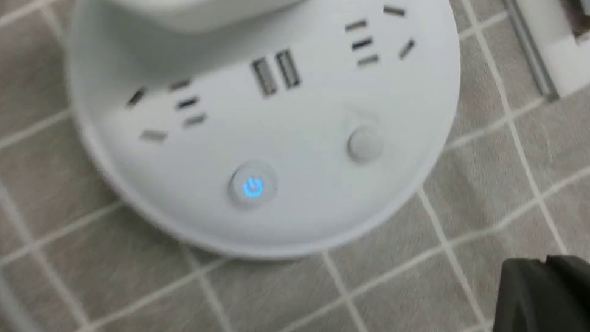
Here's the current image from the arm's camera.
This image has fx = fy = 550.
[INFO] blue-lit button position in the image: (252, 188)
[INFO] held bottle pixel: No held bottle visible
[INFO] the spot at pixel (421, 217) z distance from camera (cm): 21.6
